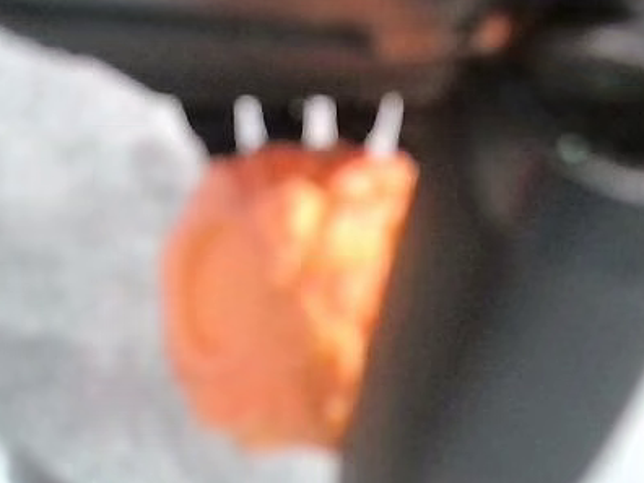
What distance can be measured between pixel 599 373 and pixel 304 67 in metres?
0.06

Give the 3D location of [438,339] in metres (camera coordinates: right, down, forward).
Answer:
(0.019, 0.016, 0.079)

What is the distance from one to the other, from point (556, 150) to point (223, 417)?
10.6 centimetres

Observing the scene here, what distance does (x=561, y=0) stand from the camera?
0.05 m

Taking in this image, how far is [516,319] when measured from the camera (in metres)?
0.07

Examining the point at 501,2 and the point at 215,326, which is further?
the point at 215,326

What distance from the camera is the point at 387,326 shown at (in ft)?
0.31

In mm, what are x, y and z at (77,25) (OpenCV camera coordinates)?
(-28, -24, 56)

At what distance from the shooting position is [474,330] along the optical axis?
72mm

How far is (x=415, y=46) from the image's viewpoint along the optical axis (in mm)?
59

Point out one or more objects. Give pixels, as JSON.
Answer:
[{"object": "orange fruit", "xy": [277, 301]}]

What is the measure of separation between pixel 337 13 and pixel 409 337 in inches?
2.19

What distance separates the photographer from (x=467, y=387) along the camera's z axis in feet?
0.25

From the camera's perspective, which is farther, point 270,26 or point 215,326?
point 215,326

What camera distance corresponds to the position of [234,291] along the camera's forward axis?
0.12 meters

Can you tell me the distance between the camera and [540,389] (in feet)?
0.23

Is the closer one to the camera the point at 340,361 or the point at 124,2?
the point at 124,2
